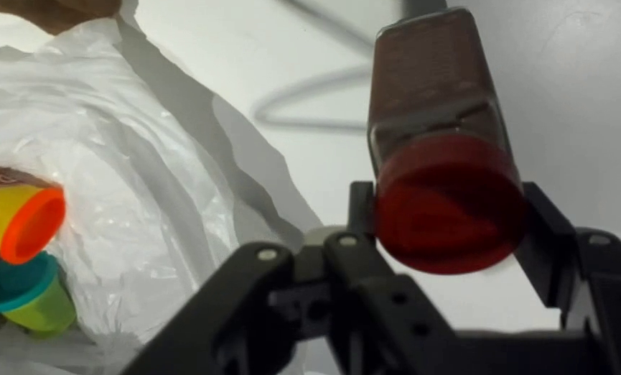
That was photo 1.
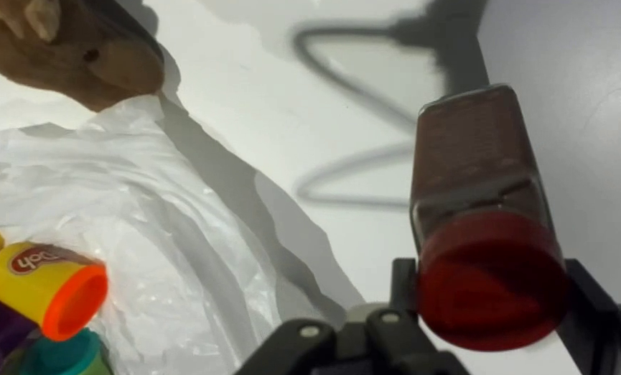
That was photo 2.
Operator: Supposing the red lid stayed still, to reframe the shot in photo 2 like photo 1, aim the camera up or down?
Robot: down
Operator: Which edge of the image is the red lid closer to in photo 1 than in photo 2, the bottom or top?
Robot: top
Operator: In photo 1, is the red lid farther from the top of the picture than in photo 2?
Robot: no
